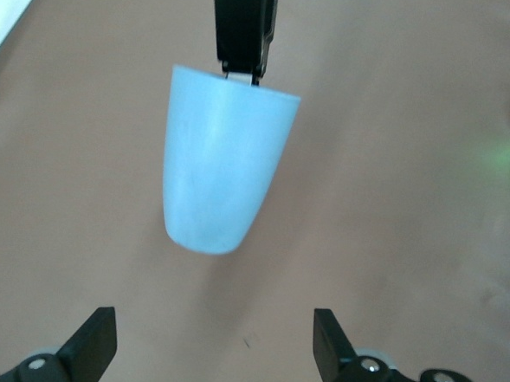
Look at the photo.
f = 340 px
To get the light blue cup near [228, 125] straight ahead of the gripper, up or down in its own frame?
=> up
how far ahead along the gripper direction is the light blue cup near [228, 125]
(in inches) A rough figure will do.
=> approximately 4 in
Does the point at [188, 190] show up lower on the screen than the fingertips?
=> no
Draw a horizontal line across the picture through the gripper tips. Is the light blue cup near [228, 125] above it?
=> yes
